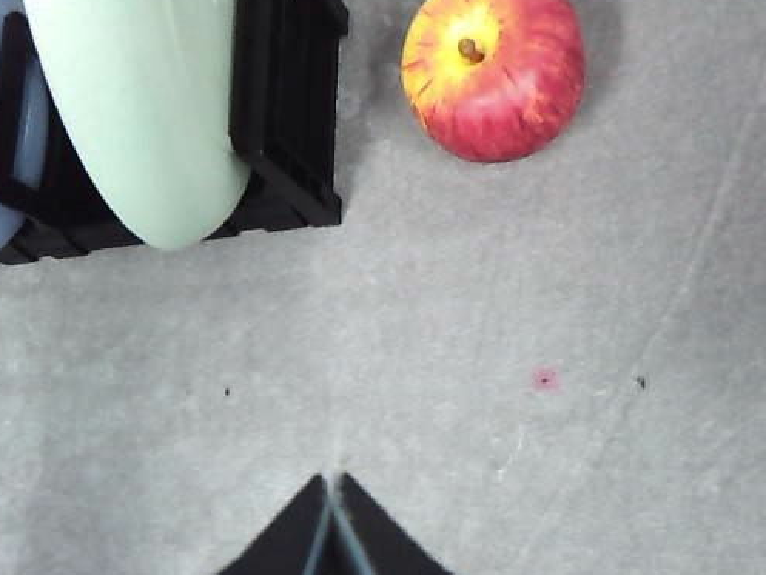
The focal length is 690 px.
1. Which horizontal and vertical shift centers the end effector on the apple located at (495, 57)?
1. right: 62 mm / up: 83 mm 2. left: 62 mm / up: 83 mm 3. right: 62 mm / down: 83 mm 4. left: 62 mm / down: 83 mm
1
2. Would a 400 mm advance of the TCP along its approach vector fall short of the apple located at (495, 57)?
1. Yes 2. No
2
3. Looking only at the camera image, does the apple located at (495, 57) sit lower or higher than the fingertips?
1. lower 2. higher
2
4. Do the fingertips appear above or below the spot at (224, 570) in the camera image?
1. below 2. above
2
